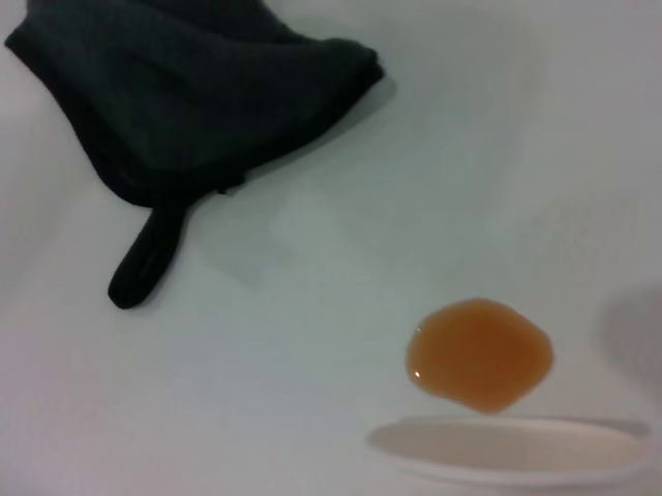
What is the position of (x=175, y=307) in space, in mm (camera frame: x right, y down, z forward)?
(-61, 22, 237)

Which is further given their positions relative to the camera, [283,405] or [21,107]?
[21,107]

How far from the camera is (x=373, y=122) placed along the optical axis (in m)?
0.238

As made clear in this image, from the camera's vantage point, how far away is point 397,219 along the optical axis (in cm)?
22.9

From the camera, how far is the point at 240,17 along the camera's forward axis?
24.2 cm

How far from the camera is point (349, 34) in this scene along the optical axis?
247mm

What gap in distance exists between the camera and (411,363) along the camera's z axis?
0.712 feet

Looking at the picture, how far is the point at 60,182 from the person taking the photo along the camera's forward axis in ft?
0.844

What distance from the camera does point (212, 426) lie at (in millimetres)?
225

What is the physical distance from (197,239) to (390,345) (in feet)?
0.277

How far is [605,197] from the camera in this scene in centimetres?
21.8

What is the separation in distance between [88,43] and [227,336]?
0.422 ft

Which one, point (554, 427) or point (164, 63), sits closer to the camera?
point (554, 427)

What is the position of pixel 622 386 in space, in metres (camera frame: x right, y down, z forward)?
(0.092, 0.044, 0.204)

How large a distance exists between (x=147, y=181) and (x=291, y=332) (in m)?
0.081

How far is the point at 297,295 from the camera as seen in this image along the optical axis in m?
0.230

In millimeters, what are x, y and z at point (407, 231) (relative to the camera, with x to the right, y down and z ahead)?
(25, -7, 227)

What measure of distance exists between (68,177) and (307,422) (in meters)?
0.139

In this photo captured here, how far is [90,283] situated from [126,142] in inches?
2.24

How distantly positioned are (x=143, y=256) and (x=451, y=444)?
13.1cm
